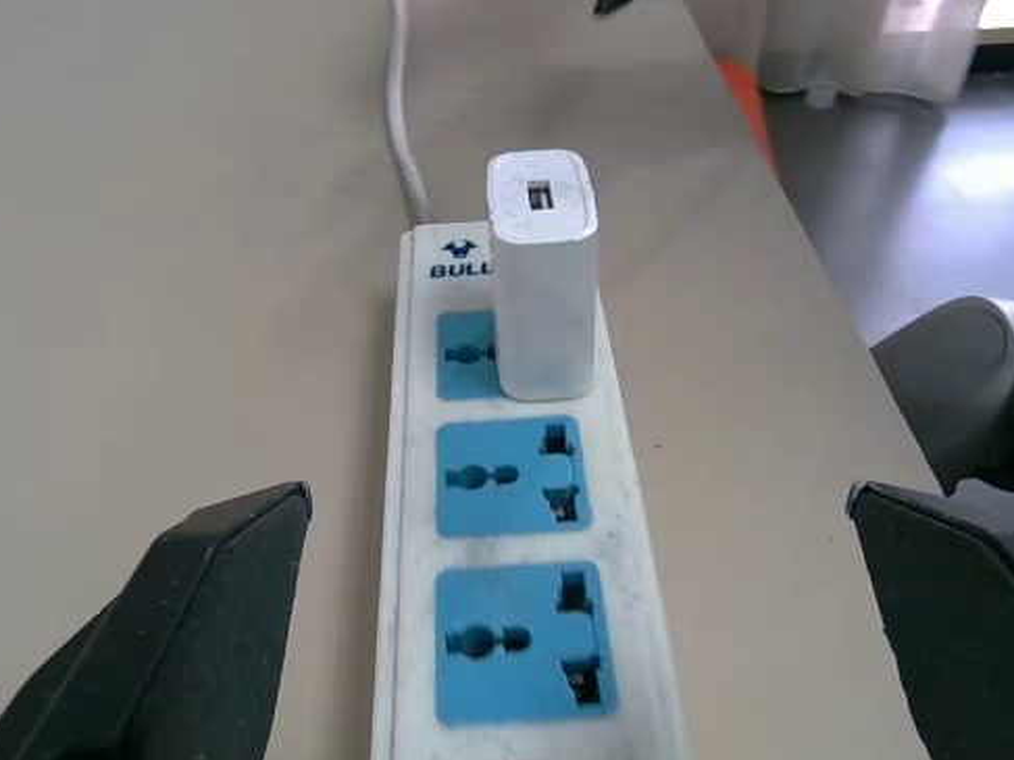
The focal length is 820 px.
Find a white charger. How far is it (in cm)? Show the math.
Pixel: (542, 271)
Edges: (540, 150), (548, 397)
Size in pixels = sqrt((548 - 540)**2 + (397 - 150)**2) = 247 px
Physical size ~ 5.6 cm
Depth = focal length * physical size / size in pixels = 820 * 5.6 / 247 = 18.6 cm
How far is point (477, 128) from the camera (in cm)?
34.7
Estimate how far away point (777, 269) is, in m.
0.278
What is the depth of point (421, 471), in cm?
18.3
